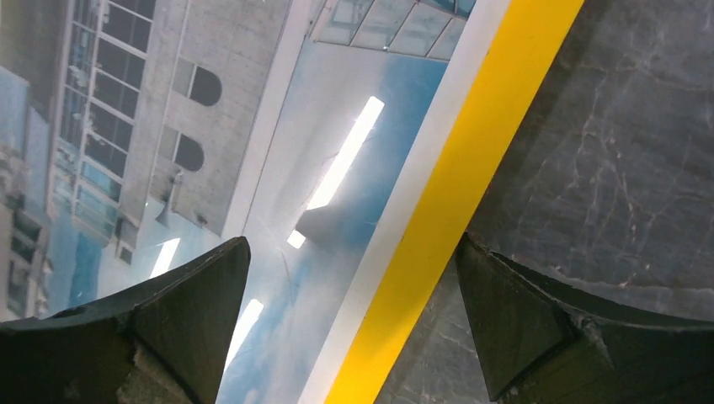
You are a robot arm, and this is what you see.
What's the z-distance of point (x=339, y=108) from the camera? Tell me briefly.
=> 154 millimetres.
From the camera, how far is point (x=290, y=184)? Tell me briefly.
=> About 170 millimetres from the camera.
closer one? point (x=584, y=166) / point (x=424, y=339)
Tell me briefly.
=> Closer: point (x=584, y=166)
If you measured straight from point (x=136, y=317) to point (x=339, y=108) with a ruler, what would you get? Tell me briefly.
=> 110 millimetres
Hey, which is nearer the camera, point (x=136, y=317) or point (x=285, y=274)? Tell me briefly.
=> The nearer one is point (x=136, y=317).
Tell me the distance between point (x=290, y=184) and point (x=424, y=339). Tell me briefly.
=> Just about 94 millimetres.
